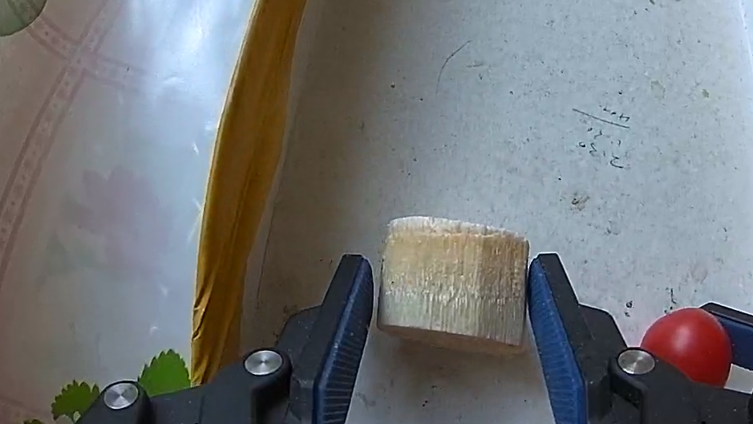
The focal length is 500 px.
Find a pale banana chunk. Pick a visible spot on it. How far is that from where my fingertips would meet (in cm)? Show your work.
Where the fingertips would meet: at (448, 270), depth ≈ 13.1 cm
Pale banana chunk: at (451, 289), depth ≈ 10.8 cm
Ahead = object depth - fingertip depth = 10.8 - 13.1 = -2.3 cm
Right of the fingertips ≈ 0.1 cm
Down from the fingertips ≈ -0.1 cm
Total distance = √(ahead² + right² + down²) = √((-2.3)² + 0.1² + (-0.1)²) = 2.3 cm
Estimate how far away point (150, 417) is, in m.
0.063
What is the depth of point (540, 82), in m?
0.168
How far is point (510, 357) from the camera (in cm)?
13.5
